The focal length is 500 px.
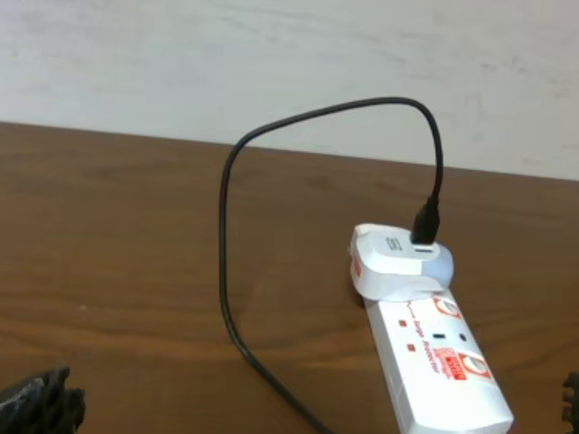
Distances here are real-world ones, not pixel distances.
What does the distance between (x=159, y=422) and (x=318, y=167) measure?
36.9cm

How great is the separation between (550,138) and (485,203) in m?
0.16

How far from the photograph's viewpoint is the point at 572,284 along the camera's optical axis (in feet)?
1.44

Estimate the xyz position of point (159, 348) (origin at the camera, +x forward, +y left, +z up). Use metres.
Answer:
(0.317, 0.081, -0.083)

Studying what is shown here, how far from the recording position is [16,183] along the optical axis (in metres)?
0.48

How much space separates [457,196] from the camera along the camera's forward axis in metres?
0.57

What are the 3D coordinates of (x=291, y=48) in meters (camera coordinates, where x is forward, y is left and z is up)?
(0.563, -0.002, 0.187)

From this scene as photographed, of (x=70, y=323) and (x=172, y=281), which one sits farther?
(x=172, y=281)

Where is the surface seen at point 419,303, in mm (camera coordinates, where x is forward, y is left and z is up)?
(343, -90, -60)

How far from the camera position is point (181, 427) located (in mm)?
268

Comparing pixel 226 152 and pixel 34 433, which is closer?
pixel 34 433

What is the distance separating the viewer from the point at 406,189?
0.56 meters

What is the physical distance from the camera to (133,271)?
1.255 ft

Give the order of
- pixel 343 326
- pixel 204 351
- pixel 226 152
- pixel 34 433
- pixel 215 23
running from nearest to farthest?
pixel 34 433
pixel 204 351
pixel 343 326
pixel 215 23
pixel 226 152

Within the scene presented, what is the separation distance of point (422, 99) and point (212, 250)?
33.5 cm

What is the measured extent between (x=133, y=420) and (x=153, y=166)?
0.32 metres

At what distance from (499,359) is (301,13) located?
0.40 meters

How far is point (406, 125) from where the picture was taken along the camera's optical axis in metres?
0.61

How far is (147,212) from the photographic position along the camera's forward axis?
1.498ft

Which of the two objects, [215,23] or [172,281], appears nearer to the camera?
[172,281]

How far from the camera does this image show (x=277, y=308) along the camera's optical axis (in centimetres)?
36.2

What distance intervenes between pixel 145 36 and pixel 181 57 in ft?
0.14

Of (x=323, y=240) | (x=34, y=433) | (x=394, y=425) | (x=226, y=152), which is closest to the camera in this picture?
(x=34, y=433)
